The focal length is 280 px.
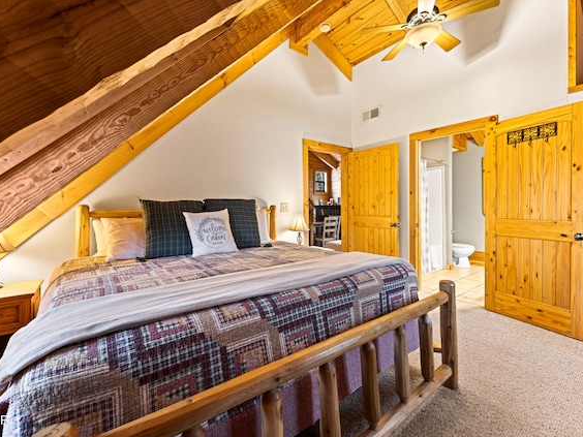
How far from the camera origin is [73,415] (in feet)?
2.48

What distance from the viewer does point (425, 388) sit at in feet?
4.71

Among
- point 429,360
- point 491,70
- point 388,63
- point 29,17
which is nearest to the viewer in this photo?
point 29,17

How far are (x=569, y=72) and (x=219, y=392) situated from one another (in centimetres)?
354

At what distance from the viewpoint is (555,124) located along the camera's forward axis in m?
2.39

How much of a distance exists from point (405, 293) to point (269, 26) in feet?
6.25

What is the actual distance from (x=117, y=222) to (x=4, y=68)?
7.54 ft

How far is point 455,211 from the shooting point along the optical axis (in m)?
5.54

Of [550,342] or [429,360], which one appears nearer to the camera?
[429,360]

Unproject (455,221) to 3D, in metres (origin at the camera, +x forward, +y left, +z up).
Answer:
(5.53, -3.28, -0.07)

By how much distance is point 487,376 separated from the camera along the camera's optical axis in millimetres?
1809

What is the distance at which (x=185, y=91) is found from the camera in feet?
4.94

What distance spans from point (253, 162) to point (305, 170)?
804mm

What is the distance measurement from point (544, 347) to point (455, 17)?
2745 mm

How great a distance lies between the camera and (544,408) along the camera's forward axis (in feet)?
4.95

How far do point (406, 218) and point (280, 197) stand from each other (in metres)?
1.71

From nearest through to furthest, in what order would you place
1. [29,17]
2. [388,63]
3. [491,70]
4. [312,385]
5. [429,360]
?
1. [29,17]
2. [312,385]
3. [429,360]
4. [491,70]
5. [388,63]

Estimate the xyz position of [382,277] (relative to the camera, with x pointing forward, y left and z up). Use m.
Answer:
(1.60, -0.53, -0.34)

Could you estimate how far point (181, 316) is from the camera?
1009 millimetres

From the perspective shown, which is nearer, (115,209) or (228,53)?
(228,53)

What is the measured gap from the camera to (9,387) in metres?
0.76

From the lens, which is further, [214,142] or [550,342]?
[214,142]

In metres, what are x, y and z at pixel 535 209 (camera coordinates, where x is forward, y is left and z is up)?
(2.53, -2.25, 0.08)
